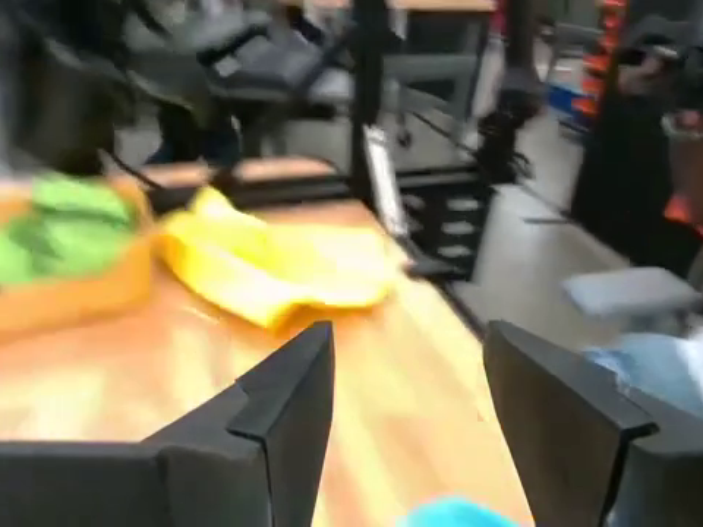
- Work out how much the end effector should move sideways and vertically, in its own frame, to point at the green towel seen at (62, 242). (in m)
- left by 0.276 meters, then down by 0.064 meters
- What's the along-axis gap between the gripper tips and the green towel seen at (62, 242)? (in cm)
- 29.8 centimeters
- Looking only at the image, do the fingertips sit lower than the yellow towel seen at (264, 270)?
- yes
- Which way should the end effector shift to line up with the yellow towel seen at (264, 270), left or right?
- left
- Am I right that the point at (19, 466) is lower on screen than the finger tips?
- yes
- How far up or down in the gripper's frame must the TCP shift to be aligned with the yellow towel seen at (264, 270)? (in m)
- down by 0.112 meters
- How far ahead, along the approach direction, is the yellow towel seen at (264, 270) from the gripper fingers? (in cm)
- 35.8 centimeters
